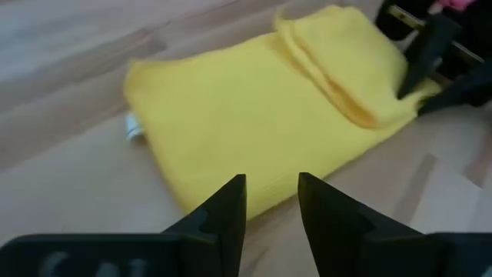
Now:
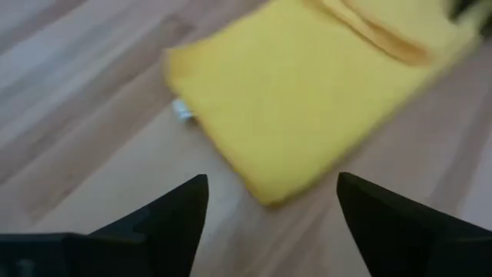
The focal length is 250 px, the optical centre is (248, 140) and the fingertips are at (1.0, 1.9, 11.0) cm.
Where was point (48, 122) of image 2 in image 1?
out of view
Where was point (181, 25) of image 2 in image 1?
[154, 41]
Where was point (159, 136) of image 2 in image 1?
[99, 146]
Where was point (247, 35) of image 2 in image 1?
[217, 67]
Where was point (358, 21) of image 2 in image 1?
[321, 78]
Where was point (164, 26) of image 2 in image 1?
[136, 37]
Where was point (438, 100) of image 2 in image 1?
[379, 163]
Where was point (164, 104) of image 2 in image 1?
[113, 113]
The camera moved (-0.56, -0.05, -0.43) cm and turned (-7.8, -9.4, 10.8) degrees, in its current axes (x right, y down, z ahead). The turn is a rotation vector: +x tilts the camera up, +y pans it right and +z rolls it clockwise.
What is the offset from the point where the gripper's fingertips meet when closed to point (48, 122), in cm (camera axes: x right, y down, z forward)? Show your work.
Match in image 1: out of view, so can't triangulate
Depth by eye: about 19.5 cm
Right of the camera: about -15.9 cm
Down from the camera: about -1.4 cm
From the fingertips = (right, down, depth) - fingertips = (-15.9, -1.4, 19.5) - (1.0, 1.9, 11.0) = (-16.9, -3.3, 8.5) cm
Would the fingertips close on that exact spot? no
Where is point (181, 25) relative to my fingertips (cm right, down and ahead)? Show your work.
Match in image 1: (154, 41)
Lens distortion: small
Corrected for the turn = (154, 41) rotated by (7.8, 9.4, -10.8) degrees = (174, 22)
Disparity in x = 174 - 181 = -7 px, too small to triangulate
Depth by eye: about 23.3 cm
Right of the camera = (x - centre x) * depth / focal length = (181 - 248) * 23.3 / 250 = -6.2 cm
Down from the camera = (y - centre y) * depth / focal length = (25 - 140) * 23.3 / 250 = -10.7 cm
From the fingertips = (right, down, depth) - fingertips = (-6.2, -10.7, 23.3) - (1.0, 1.9, 11.0) = (-7.2, -12.6, 12.3) cm
Would the fingertips close on that exact spot? no
